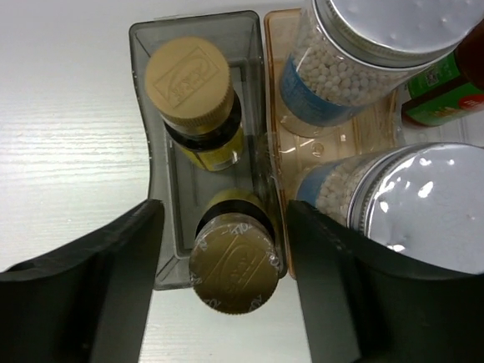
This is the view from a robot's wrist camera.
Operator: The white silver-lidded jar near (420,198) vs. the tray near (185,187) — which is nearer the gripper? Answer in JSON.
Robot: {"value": "white silver-lidded jar"}
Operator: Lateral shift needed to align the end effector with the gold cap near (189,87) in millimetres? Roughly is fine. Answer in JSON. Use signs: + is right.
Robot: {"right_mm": -11}
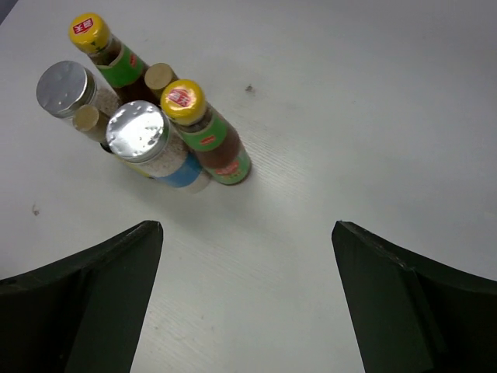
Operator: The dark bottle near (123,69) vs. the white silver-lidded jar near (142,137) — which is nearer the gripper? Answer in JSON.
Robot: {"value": "white silver-lidded jar"}
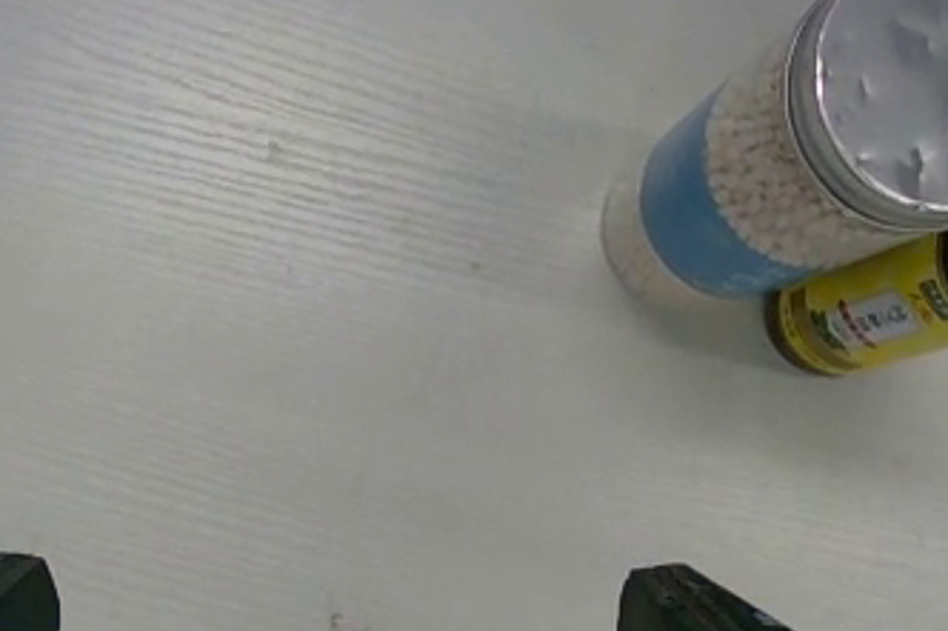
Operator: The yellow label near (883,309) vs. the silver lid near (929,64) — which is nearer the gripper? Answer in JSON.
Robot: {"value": "silver lid"}
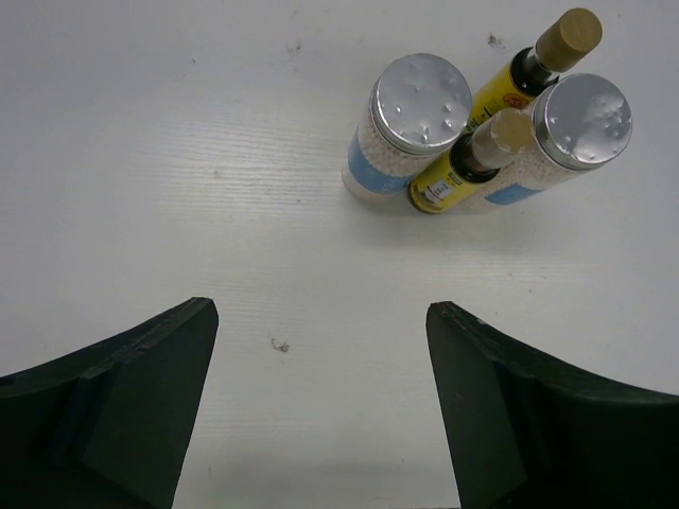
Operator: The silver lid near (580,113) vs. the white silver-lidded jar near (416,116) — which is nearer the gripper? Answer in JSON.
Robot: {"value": "white silver-lidded jar"}
